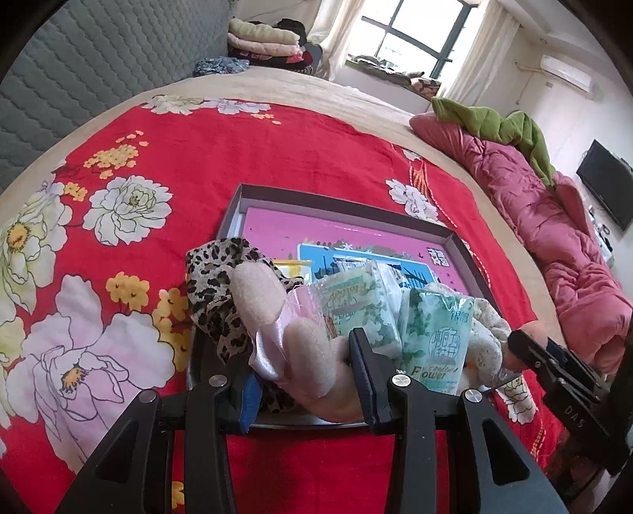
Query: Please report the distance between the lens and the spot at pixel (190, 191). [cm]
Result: Around 24.1 centimetres
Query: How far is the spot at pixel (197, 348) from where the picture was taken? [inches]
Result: Around 5.1 inches
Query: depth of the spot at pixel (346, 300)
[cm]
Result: Around 15.2 centimetres
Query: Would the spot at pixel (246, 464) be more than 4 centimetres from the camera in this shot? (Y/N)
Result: Y
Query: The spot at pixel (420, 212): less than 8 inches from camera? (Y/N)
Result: N
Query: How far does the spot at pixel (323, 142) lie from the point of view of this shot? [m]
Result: Around 0.412 metres
